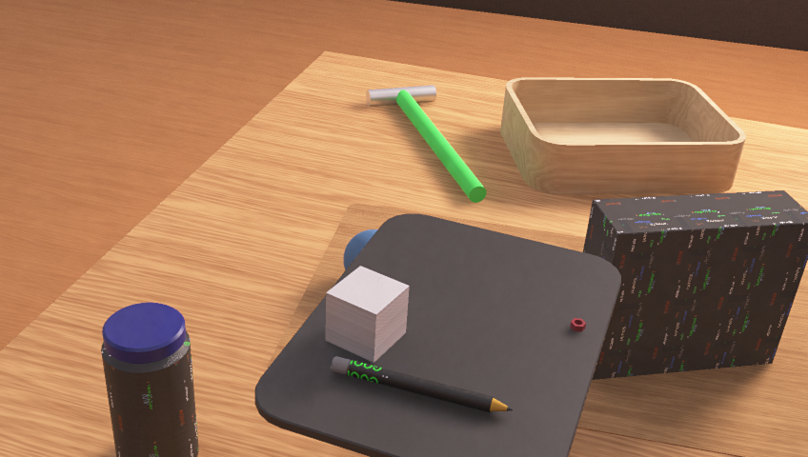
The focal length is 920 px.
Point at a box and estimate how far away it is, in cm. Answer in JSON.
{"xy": [697, 279], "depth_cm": 87.1}
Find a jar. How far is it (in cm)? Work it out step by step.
Position in the image: (150, 382)
Opposite edges: (105, 384), (193, 377)
Apparent size = sqrt((193 - 105)^2 + (384 - 377)^2) = 88 px
Real size ≈ 6.7 cm
Distance from the camera = focal length * real size / apparent size = 920 * 6.7 / 88 = 70.0 cm
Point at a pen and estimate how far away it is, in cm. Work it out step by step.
Position in the image: (417, 385)
Opposite edges: (332, 363), (512, 409)
Apparent size = sqrt((512 - 332)^2 + (409 - 363)^2) = 186 px
Real size ≈ 12.2 cm
Distance from the camera = focal length * real size / apparent size = 920 * 12.2 / 186 = 60.3 cm
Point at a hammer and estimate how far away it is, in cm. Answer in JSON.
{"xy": [429, 132], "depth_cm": 133.2}
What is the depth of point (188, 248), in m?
1.08
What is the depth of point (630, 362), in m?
0.91
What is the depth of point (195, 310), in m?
0.97
